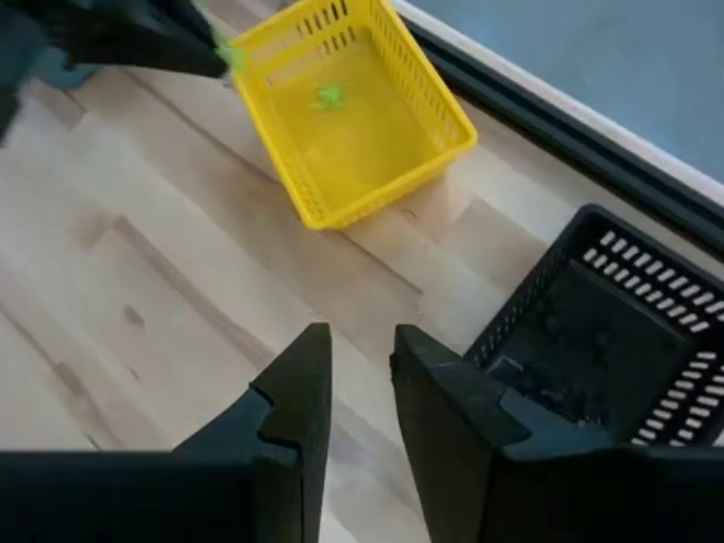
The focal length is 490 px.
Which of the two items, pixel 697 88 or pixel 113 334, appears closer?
pixel 113 334

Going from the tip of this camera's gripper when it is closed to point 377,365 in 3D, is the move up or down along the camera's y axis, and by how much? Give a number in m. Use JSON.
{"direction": "down", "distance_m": 0.043}

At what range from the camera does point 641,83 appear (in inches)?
47.41

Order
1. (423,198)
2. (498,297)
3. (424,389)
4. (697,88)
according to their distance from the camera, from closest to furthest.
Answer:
(424,389) → (498,297) → (423,198) → (697,88)

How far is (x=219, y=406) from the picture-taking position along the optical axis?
0.330 m

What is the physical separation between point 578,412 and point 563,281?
0.259ft

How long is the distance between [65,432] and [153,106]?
262 millimetres

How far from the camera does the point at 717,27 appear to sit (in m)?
1.219

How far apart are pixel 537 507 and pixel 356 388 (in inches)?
10.73

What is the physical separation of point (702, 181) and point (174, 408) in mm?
373

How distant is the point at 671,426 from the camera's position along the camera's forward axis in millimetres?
269

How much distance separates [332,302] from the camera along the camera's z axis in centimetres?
33.6

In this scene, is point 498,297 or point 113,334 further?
point 113,334

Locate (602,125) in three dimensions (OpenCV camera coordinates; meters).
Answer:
(0.158, -0.096, 0.334)

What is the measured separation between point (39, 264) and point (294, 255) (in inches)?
8.31

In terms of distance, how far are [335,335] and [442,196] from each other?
0.120m

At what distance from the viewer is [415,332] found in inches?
4.06

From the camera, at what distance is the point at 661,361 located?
0.299 m

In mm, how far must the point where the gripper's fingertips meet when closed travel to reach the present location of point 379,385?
217

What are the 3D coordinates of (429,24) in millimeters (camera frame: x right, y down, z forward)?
(50, -185, 370)

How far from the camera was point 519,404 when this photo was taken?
0.073 meters

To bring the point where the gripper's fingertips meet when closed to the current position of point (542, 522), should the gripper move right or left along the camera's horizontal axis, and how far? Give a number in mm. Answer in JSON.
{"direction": "right", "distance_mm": 17}

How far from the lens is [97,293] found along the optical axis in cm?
36.1

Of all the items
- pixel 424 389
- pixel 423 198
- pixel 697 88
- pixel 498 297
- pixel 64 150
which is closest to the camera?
pixel 424 389

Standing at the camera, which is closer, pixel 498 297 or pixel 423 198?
pixel 498 297

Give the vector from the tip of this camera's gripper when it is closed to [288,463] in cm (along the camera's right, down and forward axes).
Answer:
(-1.0, 0.3, -5.7)

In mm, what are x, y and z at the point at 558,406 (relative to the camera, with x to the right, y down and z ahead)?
(116, 80, 301)
